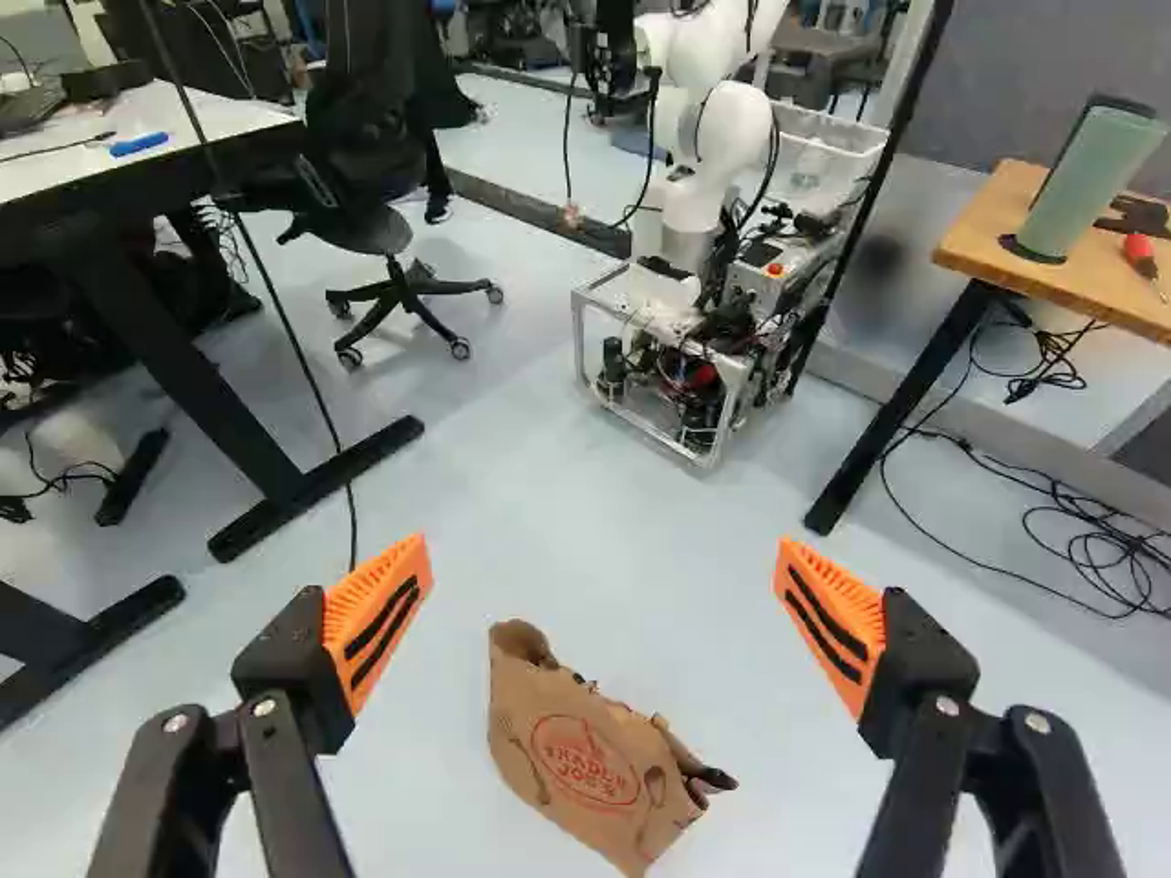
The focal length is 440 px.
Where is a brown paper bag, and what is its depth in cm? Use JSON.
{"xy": [533, 705], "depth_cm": 64.4}
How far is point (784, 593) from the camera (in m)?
0.174
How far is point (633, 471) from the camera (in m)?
1.251
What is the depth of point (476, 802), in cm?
76.0
